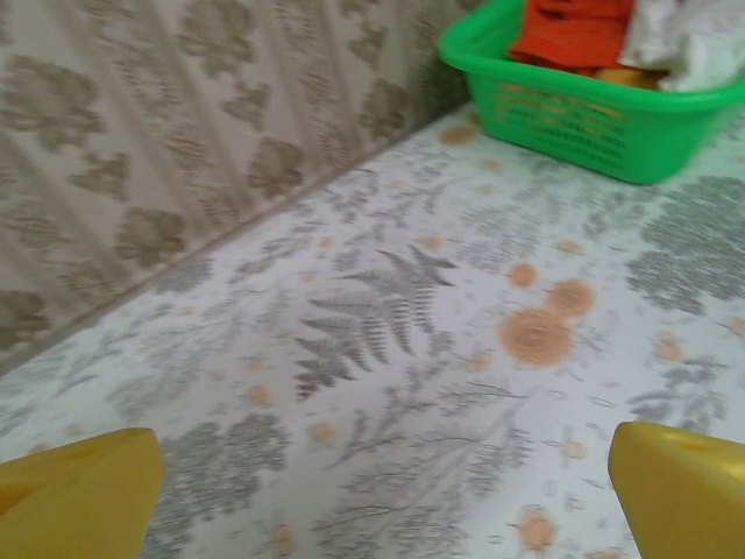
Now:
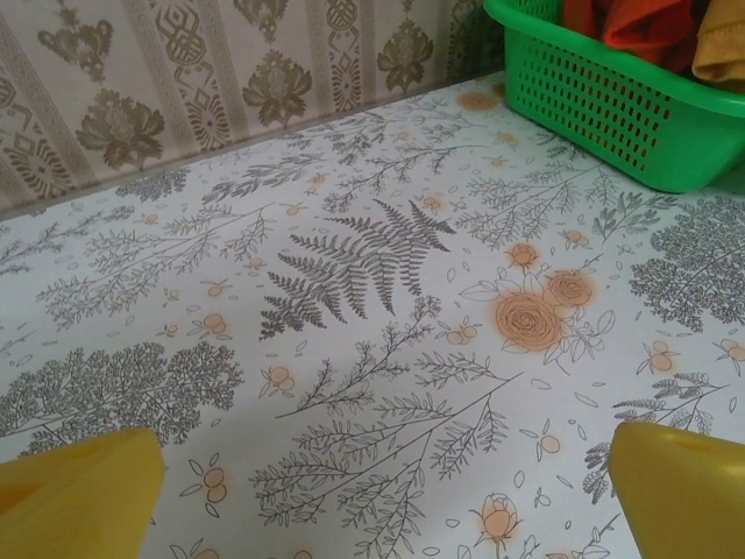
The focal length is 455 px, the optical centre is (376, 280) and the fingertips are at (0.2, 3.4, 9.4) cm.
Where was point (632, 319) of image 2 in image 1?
[634, 315]
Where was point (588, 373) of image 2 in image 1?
[599, 375]
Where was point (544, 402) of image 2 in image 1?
[562, 411]
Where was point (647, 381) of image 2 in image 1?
[657, 372]
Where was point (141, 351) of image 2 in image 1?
[199, 431]
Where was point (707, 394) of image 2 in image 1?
[718, 374]
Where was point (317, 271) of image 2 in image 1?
[339, 329]
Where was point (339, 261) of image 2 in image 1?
[356, 315]
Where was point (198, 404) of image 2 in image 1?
[256, 470]
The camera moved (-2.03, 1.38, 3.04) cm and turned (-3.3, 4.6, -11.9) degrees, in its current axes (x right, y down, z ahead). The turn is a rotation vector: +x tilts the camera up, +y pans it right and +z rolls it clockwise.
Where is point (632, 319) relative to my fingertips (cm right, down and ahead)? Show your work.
Match in image 1: (634, 315)
Lens distortion: small
Without the rotation = (634, 315) rotated by (3.3, -4.6, 11.9) degrees = (577, 334)
Disparity in x = 577 − 632 = -55 px
Pixels from centre = 577 − 376 = 201 px
Depth = (focal length × move right − pixels from centre × move ahead) ÷ disparity = (455 × (-2.03) − 201 × 3.04) ÷ (-55) = (-923.65 − 611.04) ÷ (-55) = -1534.69 ÷ (-55) = 27.9 cm
Right of the camera ≈ 15.8 cm
Down from the camera ≈ 2.5 cm
From the fingertips = (right, down, depth) − fingertips = (15.8, 2.5, 27.9) − (0.2, 3.4, 9.4) = (15.6, -0.9, 18.5) cm
Is that point where the fingertips would close? no
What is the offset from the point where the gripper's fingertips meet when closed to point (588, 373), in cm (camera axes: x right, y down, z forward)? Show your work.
Match in image 1: (599, 375)
Lens distortion: small
Without the rotation = (599, 375) rotated by (3.3, -4.6, 11.9) degrees = (533, 384)
Disparity in x = 533 − 588 = -55 px
Pixels from centre = 533 − 376 = 157 px
Depth = (focal length × move right − pixels from centre × move ahead) ÷ disparity = (455 × (-2.03) − 157 × 3.04) ÷ (-55) = (-923.65 − 477.28) ÷ (-55) = -1400.93 ÷ (-55) = 25.5 cm
Right of the camera = (x − centre x) × depth ÷ focal length = (588 − 376) × 25.5 ÷ 455 = 11.9 cm
Down from the camera = (y − centre y) × depth ÷ focal length = (373 − 280) × 25.5 ÷ 455 = 5.2 cm
From the fingertips = (right, down, depth) − fingertips = (11.9, 5.2, 25.5) − (0.2, 3.4, 9.4) = (11.7, 1.8, 16.1) cm
Is that point where the fingertips would close? no
